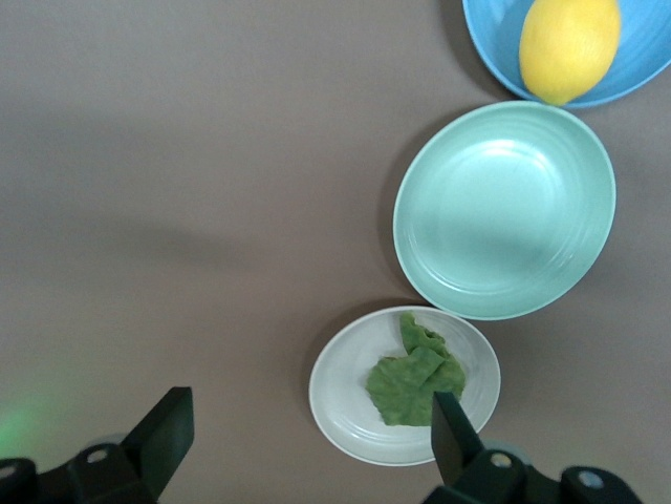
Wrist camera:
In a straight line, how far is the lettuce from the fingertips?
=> 26.9 centimetres
